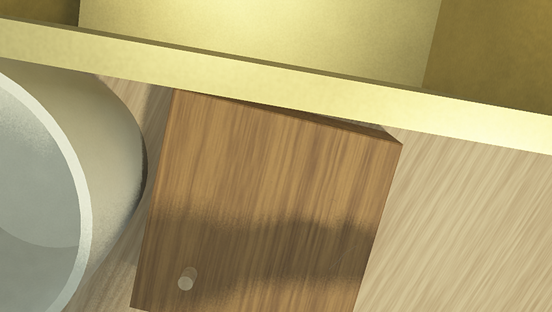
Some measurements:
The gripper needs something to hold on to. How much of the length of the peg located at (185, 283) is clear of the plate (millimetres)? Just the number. 8
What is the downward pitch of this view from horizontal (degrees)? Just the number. 79
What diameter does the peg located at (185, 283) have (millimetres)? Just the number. 5
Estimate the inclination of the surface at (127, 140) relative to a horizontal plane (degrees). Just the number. 84
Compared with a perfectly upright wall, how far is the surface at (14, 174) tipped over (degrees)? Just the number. 90
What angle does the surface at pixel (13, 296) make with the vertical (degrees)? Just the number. 4
